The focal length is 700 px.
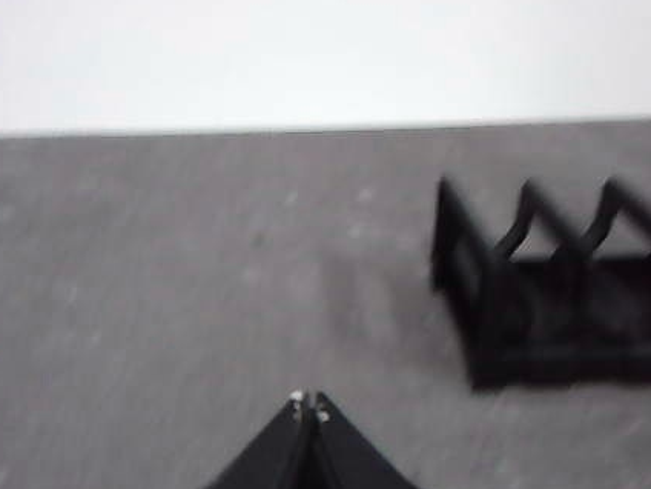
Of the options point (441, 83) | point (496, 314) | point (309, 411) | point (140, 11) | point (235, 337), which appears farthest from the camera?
point (441, 83)

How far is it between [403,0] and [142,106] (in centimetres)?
29.8

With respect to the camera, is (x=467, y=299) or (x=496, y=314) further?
(x=467, y=299)

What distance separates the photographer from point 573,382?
14.70 inches

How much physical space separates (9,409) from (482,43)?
609 mm

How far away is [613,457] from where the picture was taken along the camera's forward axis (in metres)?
0.326

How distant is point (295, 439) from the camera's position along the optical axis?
0.352 feet

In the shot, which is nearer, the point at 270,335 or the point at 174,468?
the point at 174,468

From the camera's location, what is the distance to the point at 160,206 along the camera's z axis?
0.579 m

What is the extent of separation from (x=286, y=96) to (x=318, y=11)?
0.305 ft

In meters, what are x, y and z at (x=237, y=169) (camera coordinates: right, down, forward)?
(-0.083, -0.070, 0.658)

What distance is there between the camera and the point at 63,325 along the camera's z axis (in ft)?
1.378

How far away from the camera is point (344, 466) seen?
98 millimetres

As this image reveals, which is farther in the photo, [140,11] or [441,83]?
[441,83]

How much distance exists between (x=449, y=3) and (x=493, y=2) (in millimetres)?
47

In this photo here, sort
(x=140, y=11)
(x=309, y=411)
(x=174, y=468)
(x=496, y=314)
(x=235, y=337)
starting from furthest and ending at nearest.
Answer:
1. (x=140, y=11)
2. (x=235, y=337)
3. (x=496, y=314)
4. (x=174, y=468)
5. (x=309, y=411)

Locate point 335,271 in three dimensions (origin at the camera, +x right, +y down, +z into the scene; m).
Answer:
(0.007, 0.019, 0.483)

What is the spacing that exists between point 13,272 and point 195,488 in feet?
0.823

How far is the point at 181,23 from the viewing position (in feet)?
2.382

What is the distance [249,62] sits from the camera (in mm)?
750

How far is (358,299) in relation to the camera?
1.482ft

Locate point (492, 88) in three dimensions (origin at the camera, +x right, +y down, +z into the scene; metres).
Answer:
(0.185, -0.173, 0.790)

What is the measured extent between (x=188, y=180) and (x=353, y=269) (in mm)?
220
